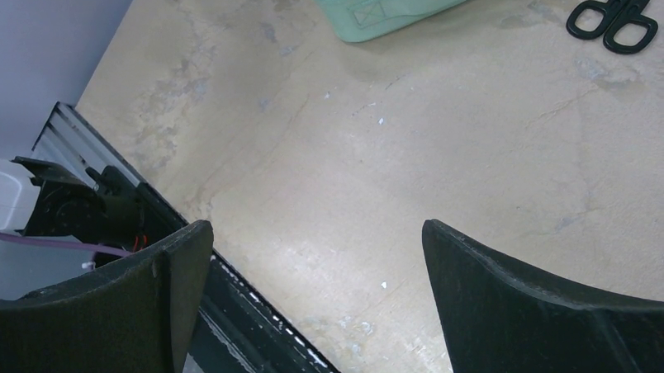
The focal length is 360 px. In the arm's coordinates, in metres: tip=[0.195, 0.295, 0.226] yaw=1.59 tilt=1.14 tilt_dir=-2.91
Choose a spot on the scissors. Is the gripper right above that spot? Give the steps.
Scissors: pixel (623, 8)
Going straight down, the gripper lands at: (415, 246)
Offset right in the image ≈ 0.184 m
Offset up in the image ≈ 0.191 m
Image right, in the arm's axes = (cos(yaw), sin(yaw)) = (cos(1.59), sin(1.59)) = (-0.019, 1.000)
Image up, in the arm's axes = (-sin(yaw), cos(yaw)) = (-1.000, -0.019)
Move = offset right × image right + offset up × image up = 0.184 × (-0.019, 1.000) + 0.191 × (-1.000, -0.019) = (-0.194, 0.180) m
New position = tip + move = (0.195, 0.295) + (-0.194, 0.180) = (0.001, 0.475) m
Length of the move = √((-0.194)² + 0.180²) = 0.265 m
Lined up (within 0.02 m)? 0.265 ≥ 0.02, so no
